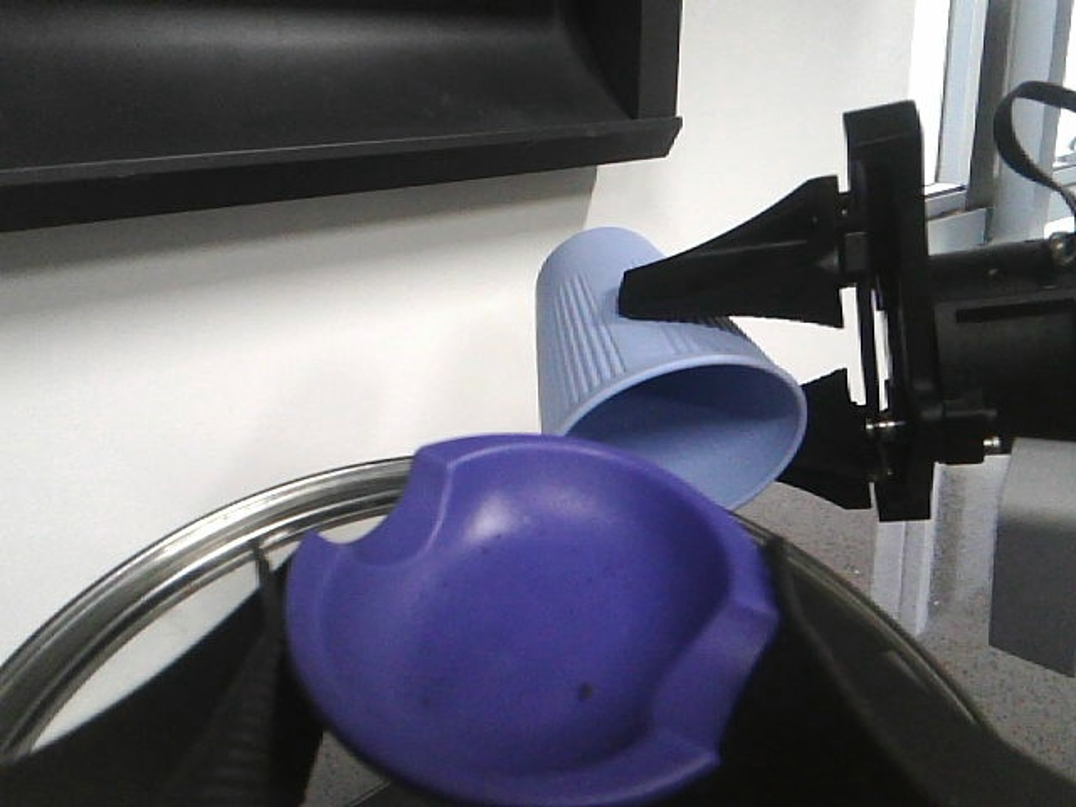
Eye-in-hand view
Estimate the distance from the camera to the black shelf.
335 mm

